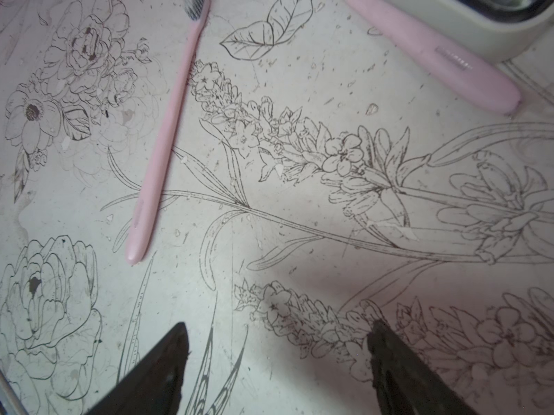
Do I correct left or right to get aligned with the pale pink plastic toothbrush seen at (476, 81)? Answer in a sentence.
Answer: Pretty sure it's right.
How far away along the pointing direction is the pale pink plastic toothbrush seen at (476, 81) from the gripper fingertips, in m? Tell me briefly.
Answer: About 0.060 m along the axis.
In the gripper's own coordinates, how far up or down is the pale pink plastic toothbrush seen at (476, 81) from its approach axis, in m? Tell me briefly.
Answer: Estimate: 0.087 m up.
